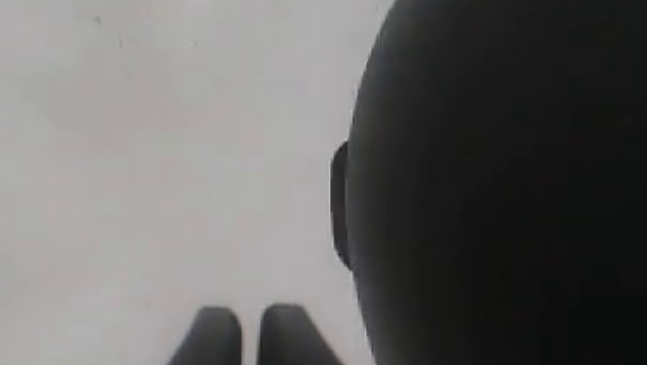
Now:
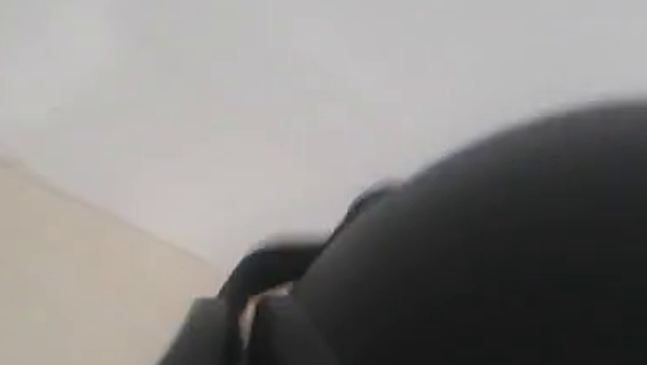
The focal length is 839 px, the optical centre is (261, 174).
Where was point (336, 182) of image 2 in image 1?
out of view
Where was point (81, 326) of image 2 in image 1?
out of view
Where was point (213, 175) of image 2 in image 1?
out of view
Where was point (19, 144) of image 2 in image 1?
out of view
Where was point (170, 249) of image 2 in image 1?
out of view
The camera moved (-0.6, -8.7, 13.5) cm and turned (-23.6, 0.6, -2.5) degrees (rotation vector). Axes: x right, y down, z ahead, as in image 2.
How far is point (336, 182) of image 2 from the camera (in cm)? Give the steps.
Same point in image 1: out of view, so can't triangulate
Depth ≈ 63.6 cm
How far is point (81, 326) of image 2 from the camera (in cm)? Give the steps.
Same point in image 1: out of view, so can't triangulate
Depth ≈ 61.0 cm
